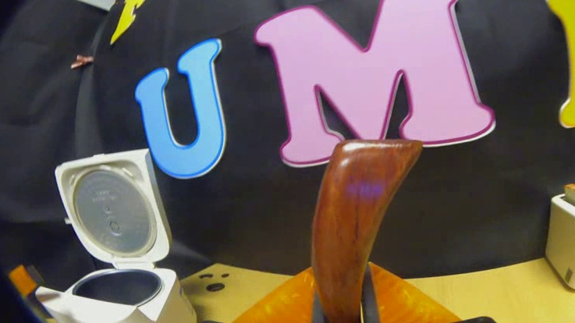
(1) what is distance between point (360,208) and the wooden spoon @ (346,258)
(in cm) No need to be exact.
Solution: 2 centimeters
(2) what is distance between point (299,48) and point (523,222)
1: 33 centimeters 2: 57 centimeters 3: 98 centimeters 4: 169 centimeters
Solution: 2
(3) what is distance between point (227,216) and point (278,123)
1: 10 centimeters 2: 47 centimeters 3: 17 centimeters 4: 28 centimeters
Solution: 4
